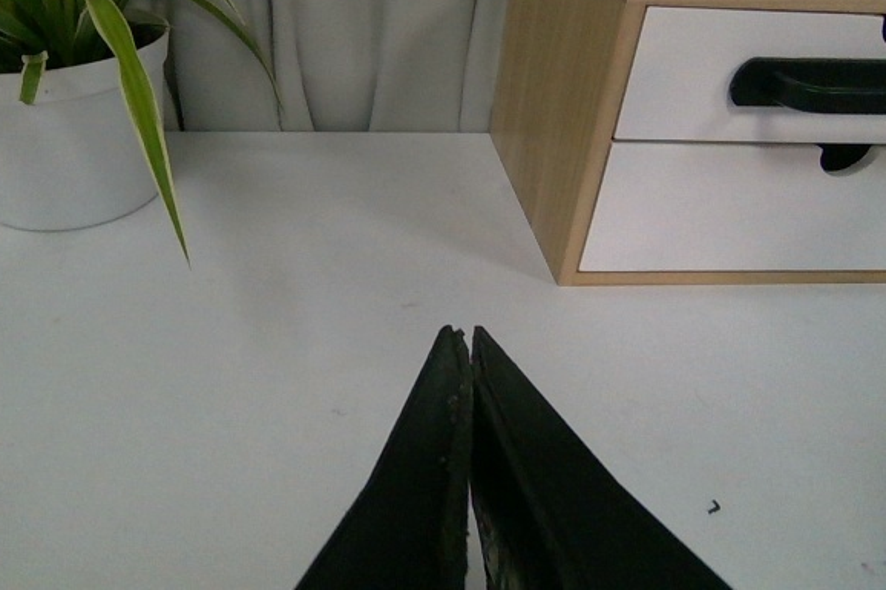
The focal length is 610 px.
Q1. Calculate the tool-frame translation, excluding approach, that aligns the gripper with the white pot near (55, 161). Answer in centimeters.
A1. left: 25.0 centimeters, then down: 10.6 centimeters

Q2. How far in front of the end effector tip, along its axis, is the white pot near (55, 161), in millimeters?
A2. approx. 319 millimeters

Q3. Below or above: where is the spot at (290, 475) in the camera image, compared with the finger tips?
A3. below

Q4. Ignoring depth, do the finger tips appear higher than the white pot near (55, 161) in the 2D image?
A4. no

